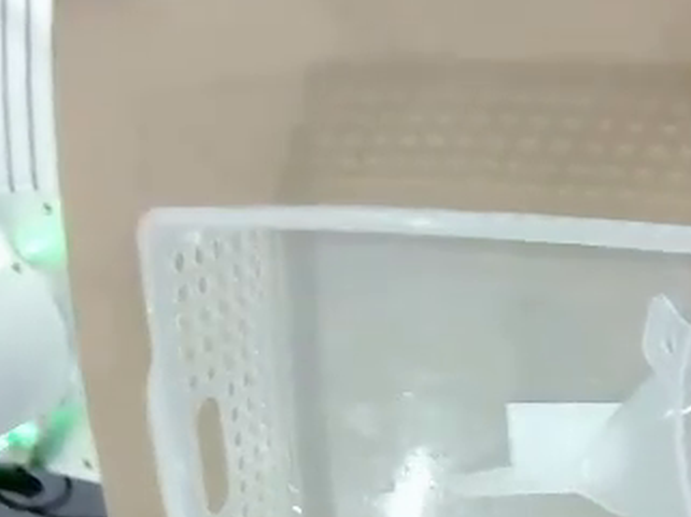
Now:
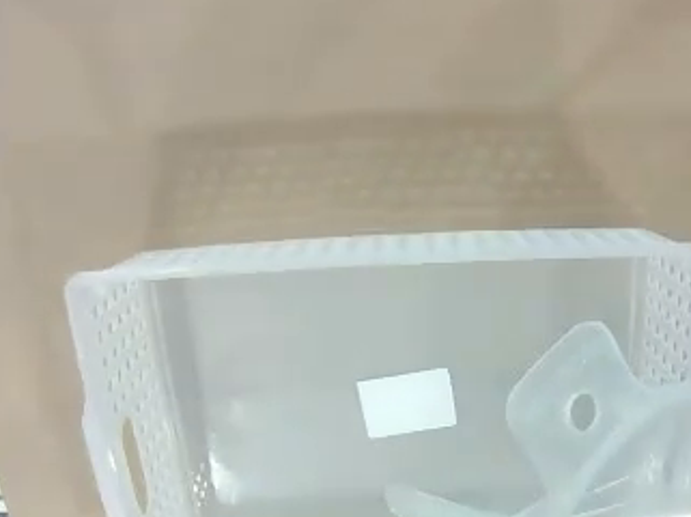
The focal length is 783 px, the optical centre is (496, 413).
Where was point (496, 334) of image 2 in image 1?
out of view
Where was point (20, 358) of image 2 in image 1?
[130, 311]
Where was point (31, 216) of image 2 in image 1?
[154, 149]
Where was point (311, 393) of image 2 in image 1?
[451, 409]
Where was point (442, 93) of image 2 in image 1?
[654, 40]
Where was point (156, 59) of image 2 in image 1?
out of view
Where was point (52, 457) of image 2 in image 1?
hidden
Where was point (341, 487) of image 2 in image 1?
out of view
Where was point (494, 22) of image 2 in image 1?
out of view
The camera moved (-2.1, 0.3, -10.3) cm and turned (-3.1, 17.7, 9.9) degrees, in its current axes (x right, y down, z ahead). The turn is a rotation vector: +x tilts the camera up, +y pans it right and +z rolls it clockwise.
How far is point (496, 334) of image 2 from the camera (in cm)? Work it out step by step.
Match in image 1: out of view, so can't triangulate
Depth ~ 41.6 cm
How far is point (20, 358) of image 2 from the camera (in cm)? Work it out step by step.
Match in image 1: (130, 311)
Lens distortion: too large to triangulate
Depth ~ 39.1 cm
